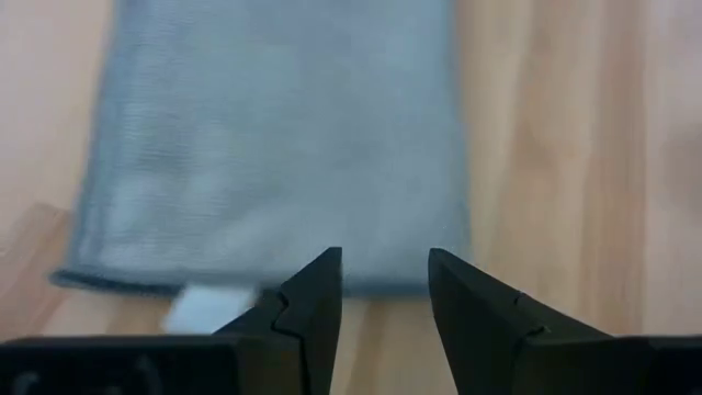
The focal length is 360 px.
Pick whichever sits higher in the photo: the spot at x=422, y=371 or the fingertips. The fingertips.
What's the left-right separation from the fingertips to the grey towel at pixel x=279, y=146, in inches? 1.6 inches to the left.
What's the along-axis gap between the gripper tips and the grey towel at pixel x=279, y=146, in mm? 48 millimeters.
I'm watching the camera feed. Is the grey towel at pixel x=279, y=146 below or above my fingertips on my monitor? Above.
